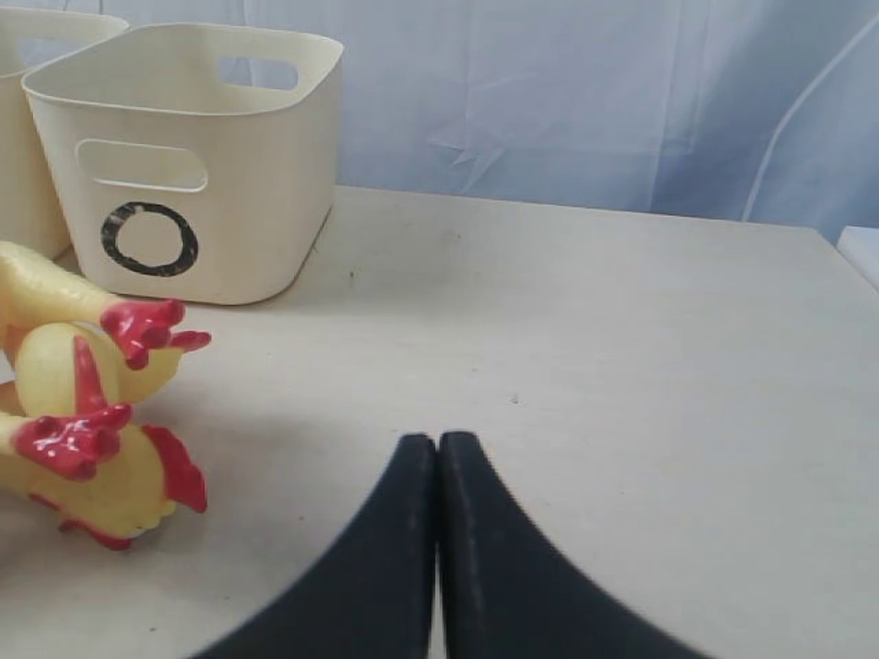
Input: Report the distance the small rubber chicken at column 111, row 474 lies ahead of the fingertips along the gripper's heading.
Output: 15.0 cm
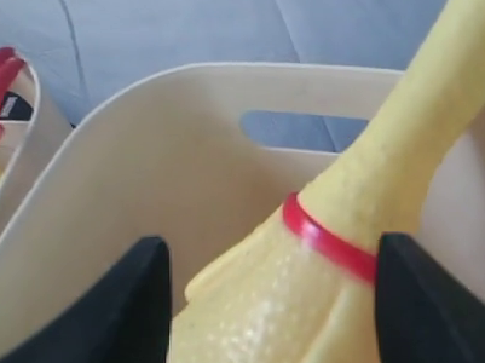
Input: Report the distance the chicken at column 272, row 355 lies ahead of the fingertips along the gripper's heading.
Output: 2.8 cm
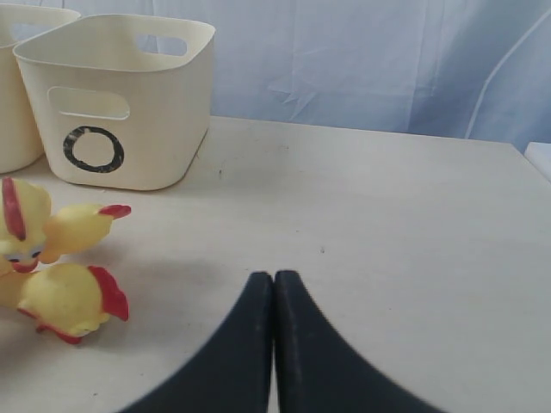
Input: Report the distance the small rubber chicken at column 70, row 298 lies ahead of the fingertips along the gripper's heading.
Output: 15.0 cm
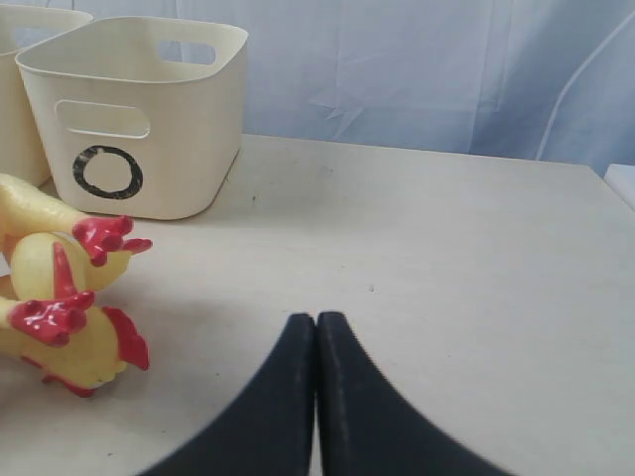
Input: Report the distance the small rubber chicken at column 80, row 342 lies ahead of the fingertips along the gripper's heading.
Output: 15.0 cm
